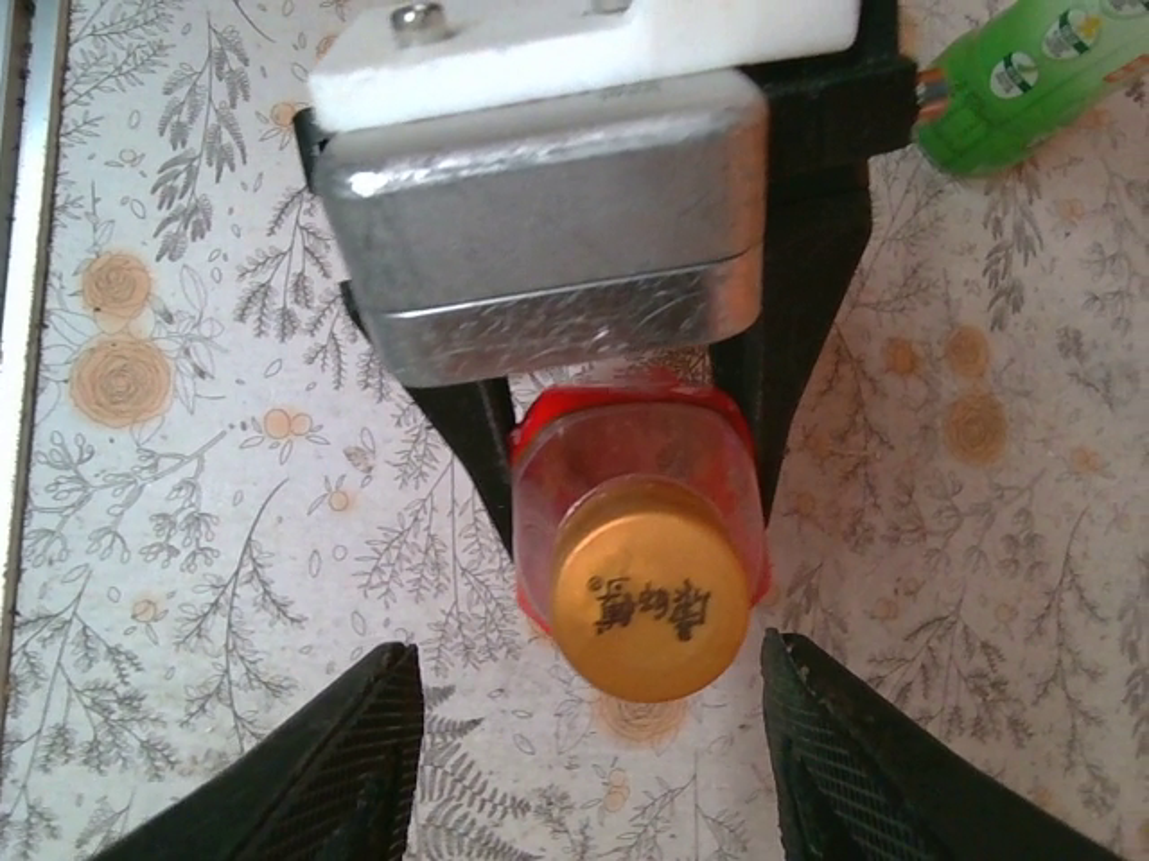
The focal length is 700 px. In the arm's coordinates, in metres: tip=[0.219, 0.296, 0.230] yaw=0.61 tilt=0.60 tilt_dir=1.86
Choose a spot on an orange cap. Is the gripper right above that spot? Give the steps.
Orange cap: at (647, 601)
Spot straight below the gripper: (591, 670)
Gap right in the image ~ 0.008 m
Gap up in the image ~ 0.009 m
Image right, in the arm's axes = (cos(yaw), sin(yaw)) = (cos(0.61), sin(0.61)) = (0.820, 0.573)
Image up, in the arm's axes = (-sin(yaw), cos(yaw)) = (-0.573, 0.820)
Move = gap right * image right + gap up * image up = 0.008 * (0.820, 0.573) + 0.009 * (-0.573, 0.820) = (0.001, 0.012) m
New position = tip + move = (0.219, 0.296) + (0.001, 0.012) = (0.220, 0.308) m
Distance to move = sqrt(0.001**2 + 0.012**2) = 0.012 m
Lined up (within 0.02 m)? 0.012 < 0.02, so yes
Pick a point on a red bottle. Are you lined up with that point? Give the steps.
Red bottle: at (629, 449)
Spot straight below the gripper: (591, 670)
Gap right in the image ~ 0.017 m
Gap up in the image ~ 0.033 m
Image right, in the arm's axes = (cos(yaw), sin(yaw)) = (cos(0.61), sin(0.61)) = (0.820, 0.573)
Image up, in the arm's axes = (-sin(yaw), cos(yaw)) = (-0.573, 0.820)
Move = gap right * image right + gap up * image up = 0.017 * (0.820, 0.573) + 0.033 * (-0.573, 0.820) = (-0.005, 0.037) m
New position = tip + move = (0.219, 0.296) + (-0.005, 0.037) = (0.214, 0.333) m
Distance to move = sqrt((-0.005)**2 + 0.037**2) = 0.037 m
Lined up (within 0.02 m)? 0.037 >= 0.02, so no
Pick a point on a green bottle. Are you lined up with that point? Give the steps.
Green bottle: at (1015, 81)
Spot straight below the gripper: (591, 670)
Gap right in the image ~ 0.227 m
Gap up in the image ~ 0.205 m
Image right, in the arm's axes = (cos(yaw), sin(yaw)) = (cos(0.61), sin(0.61)) = (0.820, 0.573)
Image up, in the arm's axes = (-sin(yaw), cos(yaw)) = (-0.573, 0.820)
Move = gap right * image right + gap up * image up = 0.227 * (0.820, 0.573) + 0.205 * (-0.573, 0.820) = (0.069, 0.298) m
New position = tip + move = (0.219, 0.296) + (0.069, 0.298) = (0.288, 0.594) m
Distance to move = sqrt(0.069**2 + 0.298**2) = 0.306 m
Lined up (within 0.02 m)? 0.306 >= 0.02, so no
